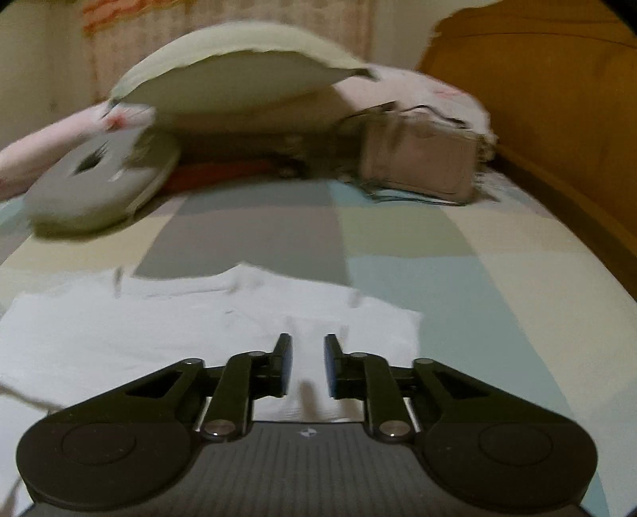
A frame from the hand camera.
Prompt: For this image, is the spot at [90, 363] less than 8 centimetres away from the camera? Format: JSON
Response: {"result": false}

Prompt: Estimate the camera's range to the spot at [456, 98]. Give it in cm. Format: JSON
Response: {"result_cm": 56.5}

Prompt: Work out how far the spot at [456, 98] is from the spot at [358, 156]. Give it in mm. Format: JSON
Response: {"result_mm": 338}

